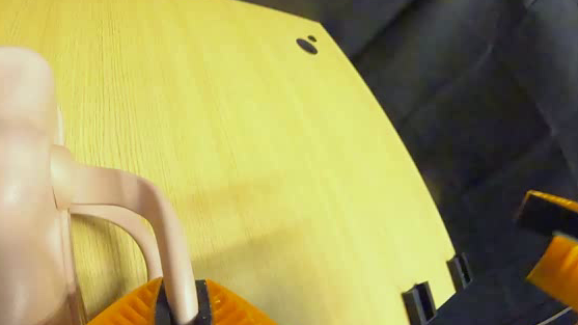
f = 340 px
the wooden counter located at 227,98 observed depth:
44.7cm.
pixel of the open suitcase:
No open suitcase in view.
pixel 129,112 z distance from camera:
33.9cm.
